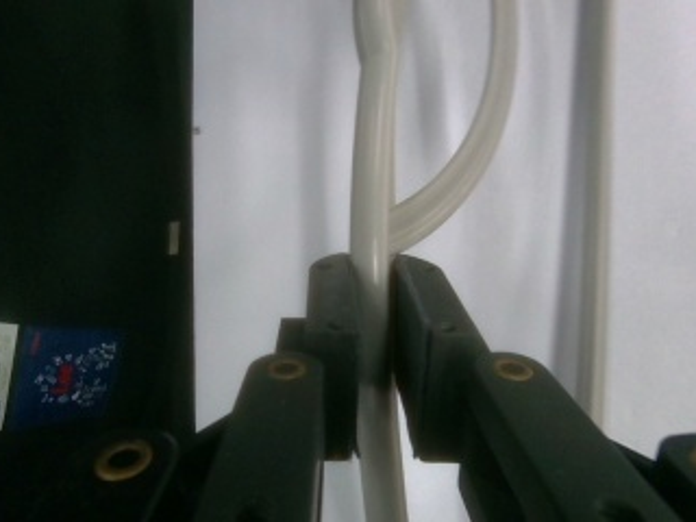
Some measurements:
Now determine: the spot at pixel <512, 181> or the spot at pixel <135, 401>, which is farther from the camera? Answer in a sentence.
The spot at pixel <135, 401> is the farther one.
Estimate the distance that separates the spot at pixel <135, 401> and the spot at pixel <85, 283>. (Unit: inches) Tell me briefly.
2.6 in
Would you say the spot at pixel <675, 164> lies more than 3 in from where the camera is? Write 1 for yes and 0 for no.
1
